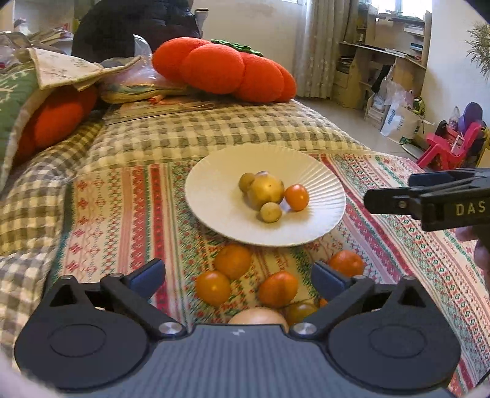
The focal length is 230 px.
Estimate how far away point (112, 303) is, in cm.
7.7
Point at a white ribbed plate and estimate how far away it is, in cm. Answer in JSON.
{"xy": [214, 183], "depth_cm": 32.3}
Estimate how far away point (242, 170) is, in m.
0.355
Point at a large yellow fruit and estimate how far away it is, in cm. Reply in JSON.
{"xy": [266, 189], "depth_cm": 29.0}
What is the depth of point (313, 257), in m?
0.262
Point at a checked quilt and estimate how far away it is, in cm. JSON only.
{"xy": [214, 128], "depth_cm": 38.3}
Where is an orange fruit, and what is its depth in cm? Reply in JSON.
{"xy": [296, 197], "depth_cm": 29.0}
